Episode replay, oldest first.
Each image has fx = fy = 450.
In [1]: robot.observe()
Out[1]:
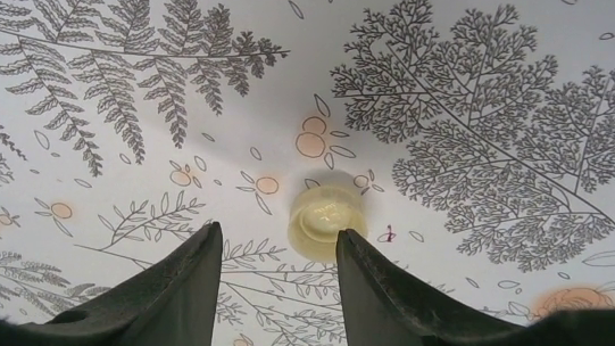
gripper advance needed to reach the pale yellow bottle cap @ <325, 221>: 19 millimeters
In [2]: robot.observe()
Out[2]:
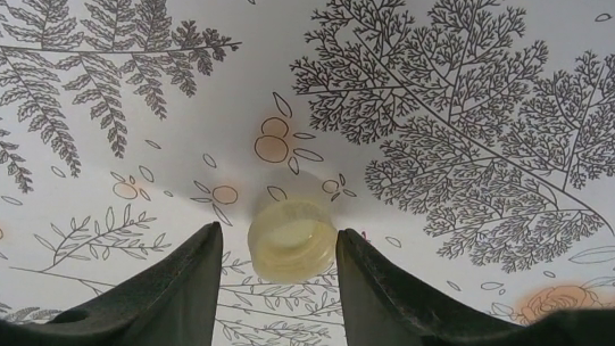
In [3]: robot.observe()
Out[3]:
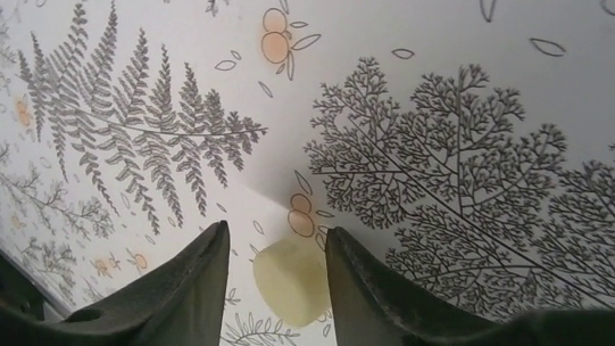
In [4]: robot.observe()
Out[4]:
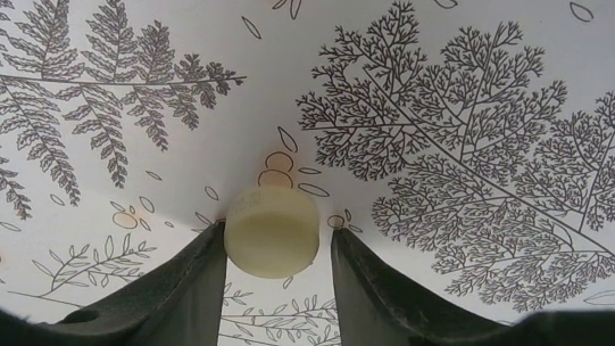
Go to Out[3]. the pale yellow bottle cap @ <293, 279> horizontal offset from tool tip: 5 millimeters right
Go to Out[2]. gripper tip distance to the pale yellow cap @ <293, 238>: 7 millimeters
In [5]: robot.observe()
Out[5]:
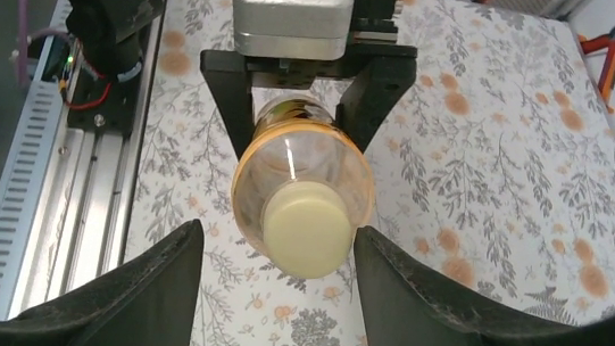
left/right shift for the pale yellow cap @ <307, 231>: 10 millimeters right
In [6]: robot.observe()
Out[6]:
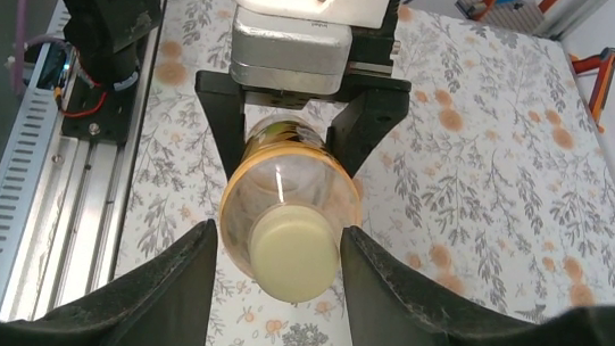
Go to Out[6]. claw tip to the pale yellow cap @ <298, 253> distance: 9 millimeters
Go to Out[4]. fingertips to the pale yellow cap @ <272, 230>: 12 millimeters
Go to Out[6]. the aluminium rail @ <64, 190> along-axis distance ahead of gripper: 211 millimeters
